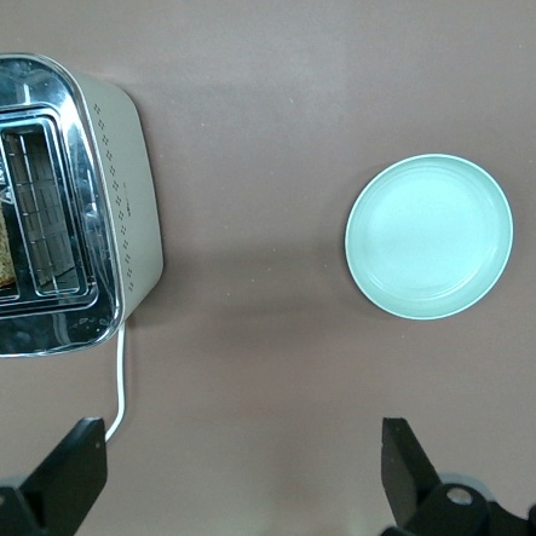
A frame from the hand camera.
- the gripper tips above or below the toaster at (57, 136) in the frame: below
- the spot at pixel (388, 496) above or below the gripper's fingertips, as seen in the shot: below
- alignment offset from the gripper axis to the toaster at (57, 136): left by 0.160 metres / up by 0.134 metres
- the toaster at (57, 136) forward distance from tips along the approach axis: 0.213 metres
